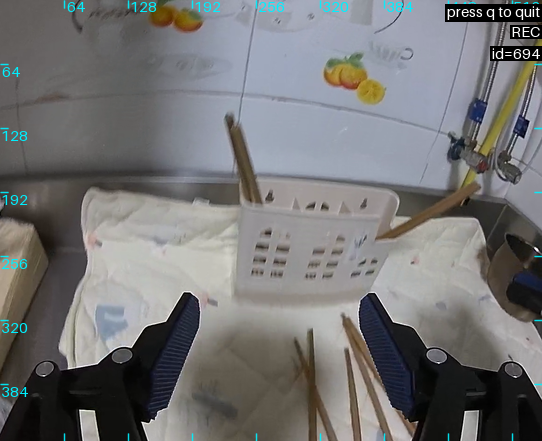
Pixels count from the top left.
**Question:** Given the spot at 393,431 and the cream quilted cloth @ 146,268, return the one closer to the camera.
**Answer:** The spot at 393,431.

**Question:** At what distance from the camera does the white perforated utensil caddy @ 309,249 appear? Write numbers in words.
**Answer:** Thirty centimetres.

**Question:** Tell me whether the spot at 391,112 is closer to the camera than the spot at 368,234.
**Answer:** No.

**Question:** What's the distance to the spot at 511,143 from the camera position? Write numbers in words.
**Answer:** Forty centimetres.

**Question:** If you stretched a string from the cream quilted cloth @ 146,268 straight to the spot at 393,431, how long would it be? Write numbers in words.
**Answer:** Thirty-five centimetres.

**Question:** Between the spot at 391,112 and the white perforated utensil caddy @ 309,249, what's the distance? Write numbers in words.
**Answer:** Twenty-five centimetres.

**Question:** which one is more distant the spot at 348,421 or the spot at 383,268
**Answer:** The spot at 383,268.

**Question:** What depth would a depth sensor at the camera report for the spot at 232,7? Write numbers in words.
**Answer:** Twenty-seven centimetres.

